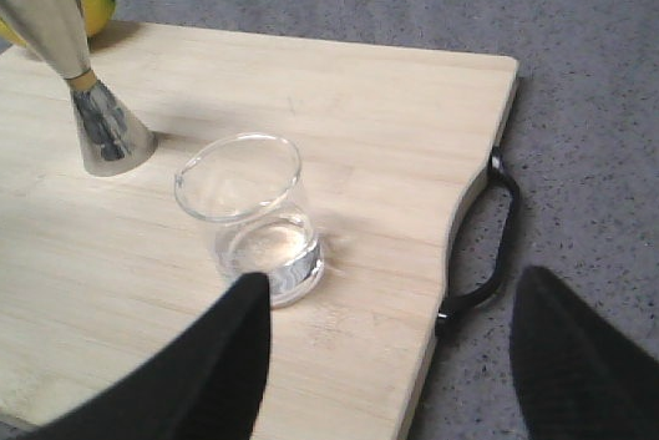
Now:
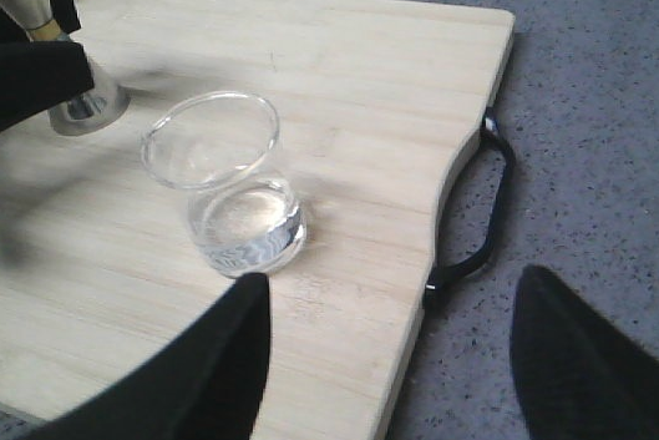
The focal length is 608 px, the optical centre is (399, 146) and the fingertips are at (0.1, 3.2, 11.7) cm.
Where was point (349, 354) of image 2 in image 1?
[366, 378]
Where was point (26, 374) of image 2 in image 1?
[62, 398]
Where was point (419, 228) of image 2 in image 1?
[430, 260]
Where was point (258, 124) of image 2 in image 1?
[281, 162]
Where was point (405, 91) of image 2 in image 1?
[416, 132]
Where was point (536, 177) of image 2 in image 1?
[541, 212]
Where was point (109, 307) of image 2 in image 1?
[139, 335]
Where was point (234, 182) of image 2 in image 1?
[257, 216]
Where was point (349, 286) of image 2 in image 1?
[365, 314]
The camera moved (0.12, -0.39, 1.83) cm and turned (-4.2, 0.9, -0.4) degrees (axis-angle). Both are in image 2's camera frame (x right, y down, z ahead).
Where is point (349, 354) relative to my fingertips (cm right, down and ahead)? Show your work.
Same point in image 1: (366, 378)
Lens distortion: small
Corrected for the turn = (366, 378) rotated by (4.2, -0.9, 0.4) degrees = (356, 328)
Disparity in y = 328 - 354 = -26 px
Pixels from centre = 328 - 146 = 182 px
Depth = (focal length × move down - pixels from centre × move ahead) / disparity = (608 × (-0.39) - 182 × 1.83) / (-26) = (-237.12 - 333.06) / (-26) = -570.18 / (-26) = 21.9 cm
Right of the camera = (x - centre x) × depth / focal length = (349 - 399) × 21.9 / 608 = -1.8 cm
Down from the camera = (y - centre y) × depth / focal length = (354 - 146) × 21.9 / 608 = 7.5 cm
From the fingertips = (right, down, depth) - fingertips = (-1.8, 7.5, 21.9) - (0.1, 3.2, 11.7) = (-1.9, 4.3, 10.2) cm
Would closing now pinch that exact spot? no
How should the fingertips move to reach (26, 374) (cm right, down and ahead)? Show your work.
Same point in image 1: (62, 398)
Lens distortion: small
Corrected for the turn = (62, 398) rotated by (4.2, -0.9, 0.4) degrees = (57, 347)
Disparity in x = 57 - 26 = 31 px
Pixels from centre = 57 - 399 = -342 px
Depth = (focal length × move right - pixels from centre × move ahead) / disparity = (608 × 0.12 - (-342) × 1.83) / 31 = (72.96 - (-625.86)) / 31 = 698.82 / 31 = 22.5 cm
Right of the camera ≈ -13.6 cm
Down from the camera ≈ 8.4 cm
From the fingertips = (right, down, depth) - fingertips = (-13.6, 8.4, 22.5) - (0.1, 3.2, 11.7) = (-13.7, 5.2, 10.8) cm
Would closing now pinch that exact spot? no
